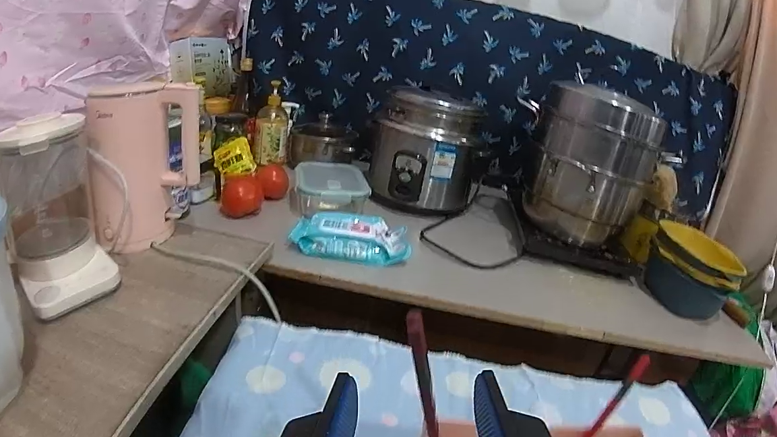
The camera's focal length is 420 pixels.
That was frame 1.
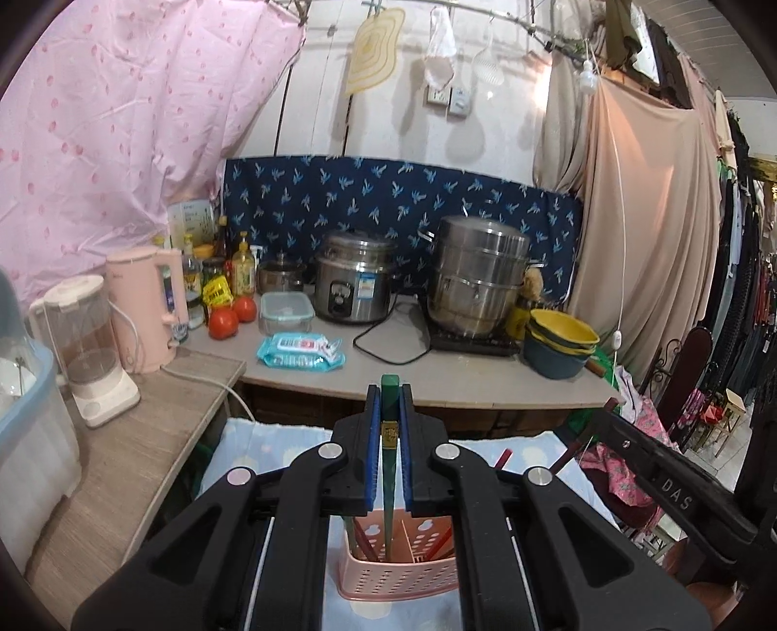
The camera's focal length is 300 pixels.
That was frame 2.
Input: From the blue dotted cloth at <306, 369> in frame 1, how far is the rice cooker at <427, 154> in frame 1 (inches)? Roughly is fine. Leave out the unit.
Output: 21
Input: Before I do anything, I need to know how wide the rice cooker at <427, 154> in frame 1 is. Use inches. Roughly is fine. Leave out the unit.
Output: 10
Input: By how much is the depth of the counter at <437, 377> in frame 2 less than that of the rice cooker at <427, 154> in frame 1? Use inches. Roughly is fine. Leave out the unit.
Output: 5
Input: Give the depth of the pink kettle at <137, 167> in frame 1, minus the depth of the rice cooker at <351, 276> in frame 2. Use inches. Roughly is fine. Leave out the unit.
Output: -14
